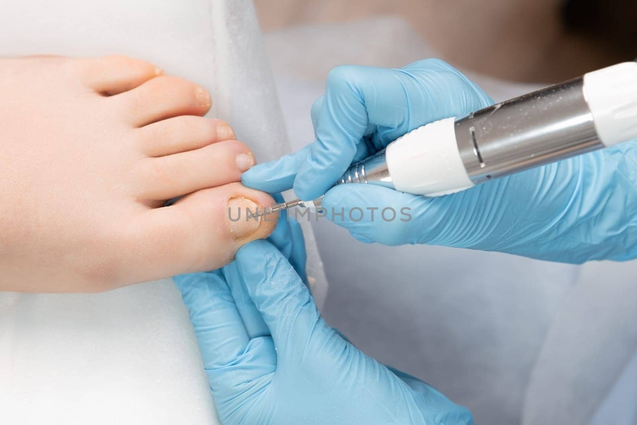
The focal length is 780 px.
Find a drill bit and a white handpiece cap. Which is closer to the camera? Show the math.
Drill bit: at (280, 207), depth ≈ 30.1 cm
White handpiece cap: at (427, 160), depth ≈ 26.3 cm
Depths: 26.3 < 30.1
Closer: white handpiece cap
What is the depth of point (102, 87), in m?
0.321
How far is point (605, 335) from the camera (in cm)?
37.1
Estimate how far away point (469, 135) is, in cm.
25.6
